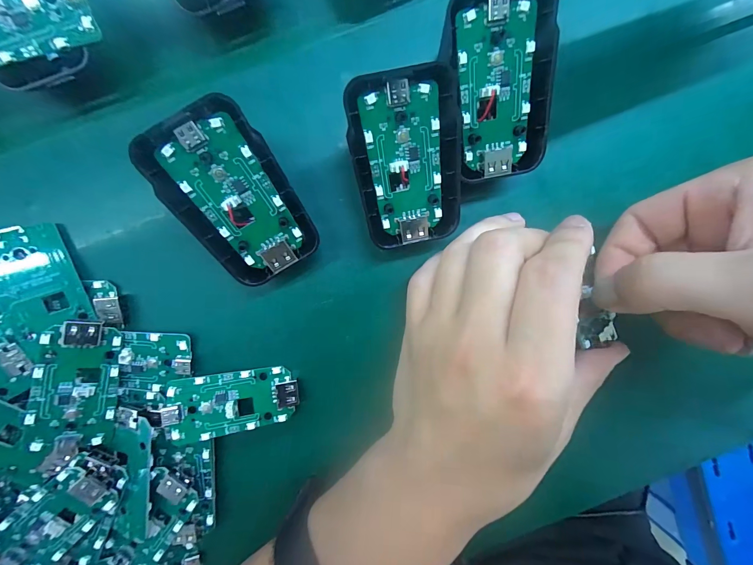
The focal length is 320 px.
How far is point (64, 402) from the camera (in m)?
0.15
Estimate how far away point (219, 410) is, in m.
0.16
